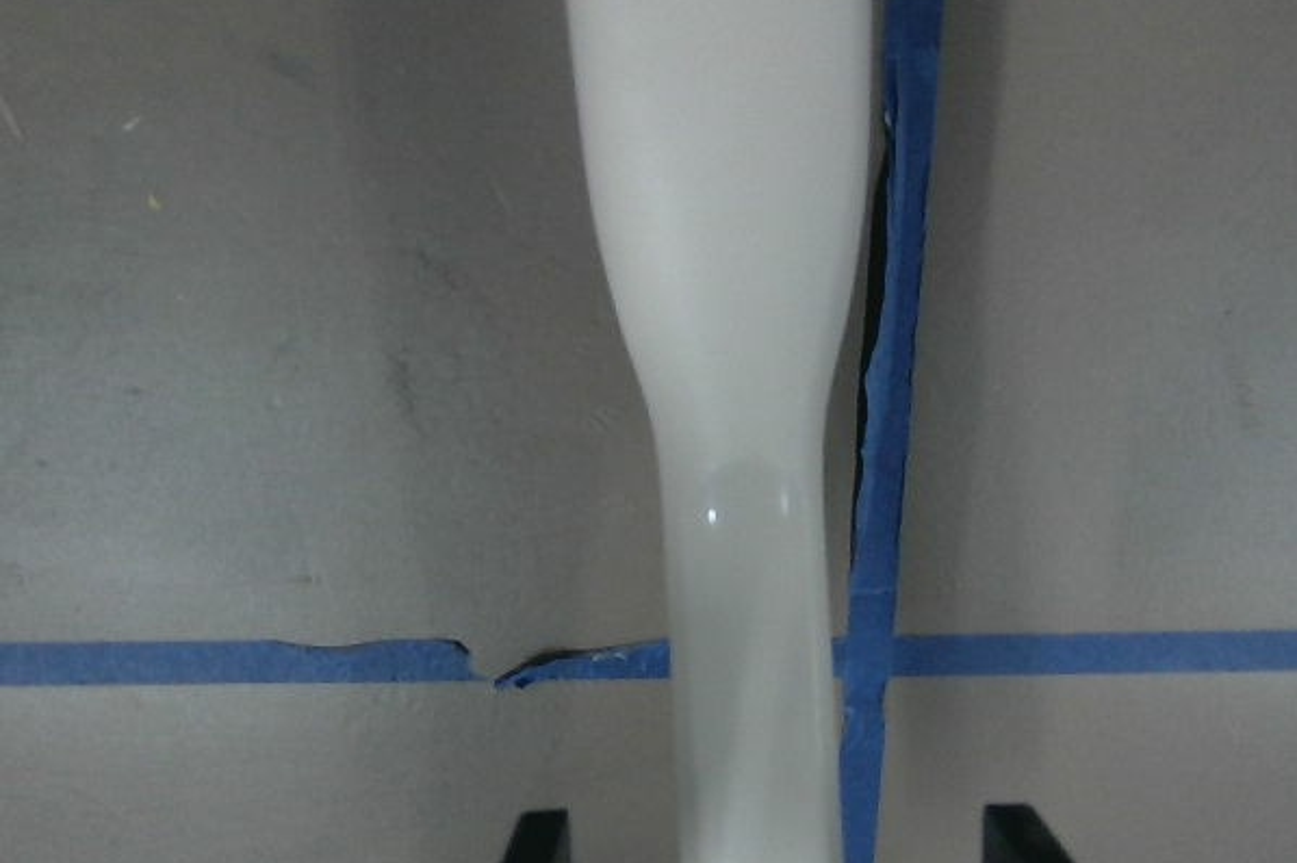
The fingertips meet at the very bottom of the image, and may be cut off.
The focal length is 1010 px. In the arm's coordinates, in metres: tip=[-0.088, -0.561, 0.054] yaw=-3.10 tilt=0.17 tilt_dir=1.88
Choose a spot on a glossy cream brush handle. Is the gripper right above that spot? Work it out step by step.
Glossy cream brush handle: pixel (721, 76)
Going straight down, the gripper lands at: (773, 855)
Gap right in the image ≈ -0.006 m
Gap up in the image ≈ 0.114 m
Image right, in the arm's axes = (cos(yaw), sin(yaw)) = (cos(-3.10), sin(-3.10)) = (-0.999, -0.042)
Image up, in the arm's axes = (-sin(yaw), cos(yaw)) = (0.042, -0.999)
Move = gap right × image right + gap up × image up = -0.006 × (-0.999, -0.042) + 0.114 × (0.042, -0.999) = (0.011, -0.114) m
Target = tip + move = (-0.088, -0.561) + (0.011, -0.114) = (-0.077, -0.675) m
Distance to move = √(0.011² + (-0.114)²) = 0.115 m
Lined up (within 0.02 m)? 0.115 ≥ 0.02, so no
